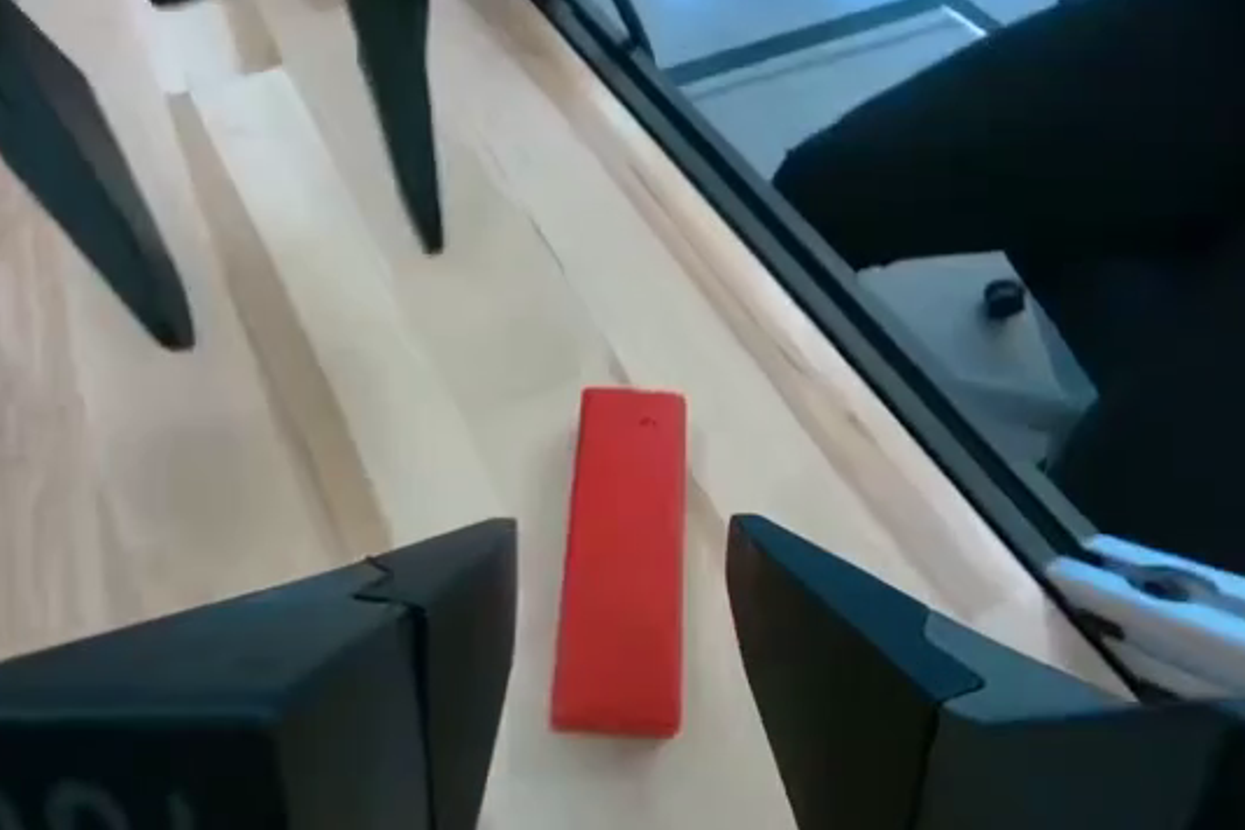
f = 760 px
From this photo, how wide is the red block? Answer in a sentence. The width across the red block works out to 2.4 centimeters.
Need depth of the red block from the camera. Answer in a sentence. From where the picture was taken, the red block is about 14.5 centimeters away.
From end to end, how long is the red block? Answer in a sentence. Measured end to end, the red block is approximately 7.5 centimeters.
